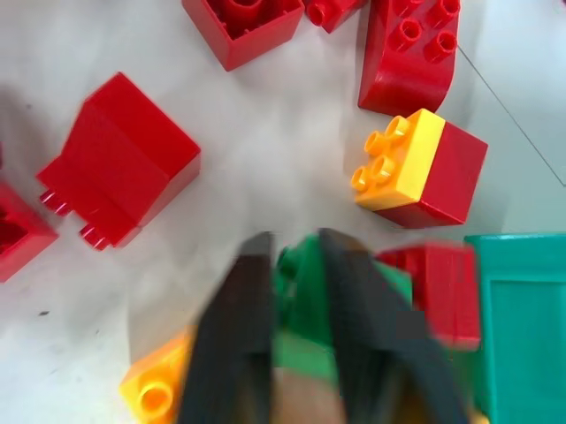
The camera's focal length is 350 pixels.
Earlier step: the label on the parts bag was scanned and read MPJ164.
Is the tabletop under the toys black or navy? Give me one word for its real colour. White
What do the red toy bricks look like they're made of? They seem to be made of shiny, hard plastic.
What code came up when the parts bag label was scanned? It was MPJ164.
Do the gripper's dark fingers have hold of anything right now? They seem to be holding or touching a green block.
Depth reading at point x=126, y=284? 120 mm.
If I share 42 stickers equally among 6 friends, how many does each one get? Each friend gets 7 stickers.
Given 300 mm, is point x=225, y=85 nearer the camera than that? Yep.
